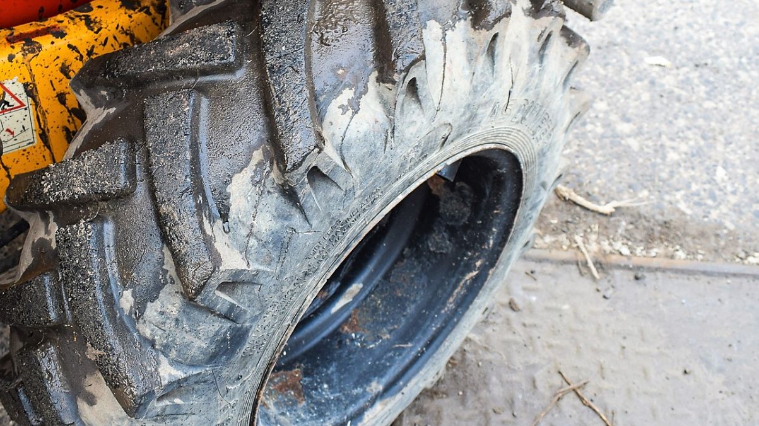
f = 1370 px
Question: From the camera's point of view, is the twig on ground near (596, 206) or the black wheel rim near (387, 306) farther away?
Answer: twig on ground

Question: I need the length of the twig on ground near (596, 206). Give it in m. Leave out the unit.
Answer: 0.136

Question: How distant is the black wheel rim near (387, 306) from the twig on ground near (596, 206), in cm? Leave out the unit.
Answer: 50.7

